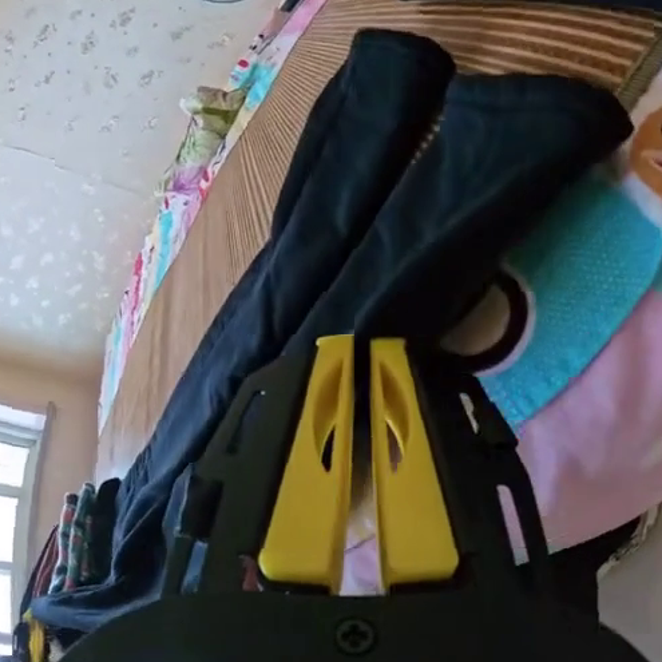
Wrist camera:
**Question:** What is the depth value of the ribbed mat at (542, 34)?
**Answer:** 7 in from the camera.

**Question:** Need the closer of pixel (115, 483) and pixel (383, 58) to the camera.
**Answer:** Looks like pixel (383, 58).

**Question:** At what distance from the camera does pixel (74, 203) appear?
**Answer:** Pixel (74, 203) sits about 58 in away.

